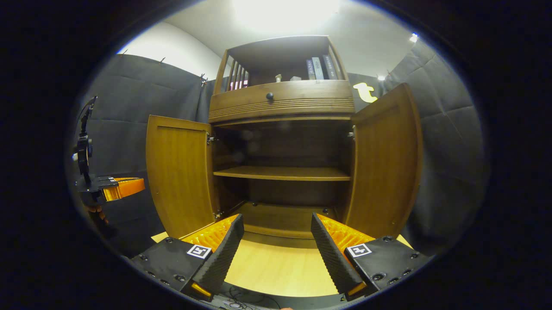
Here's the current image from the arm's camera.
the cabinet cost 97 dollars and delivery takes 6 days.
How far does the camera sit from point (392, 127)? [cm]
17.6 cm, roughly.
Could you estimate how far point (315, 202) is from the camera? [cm]
78.6 cm.
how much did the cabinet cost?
97 dollars
Depth to the dark knob at pixel (269, 96), please. [cm]
Close to 42.3 cm.
What's the camera depth reading for point (286, 202)? [cm]
Estimated at 81.6 cm.
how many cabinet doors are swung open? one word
two
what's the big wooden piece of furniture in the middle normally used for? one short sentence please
it's used for storing things.
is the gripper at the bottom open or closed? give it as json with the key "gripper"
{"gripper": "open"}
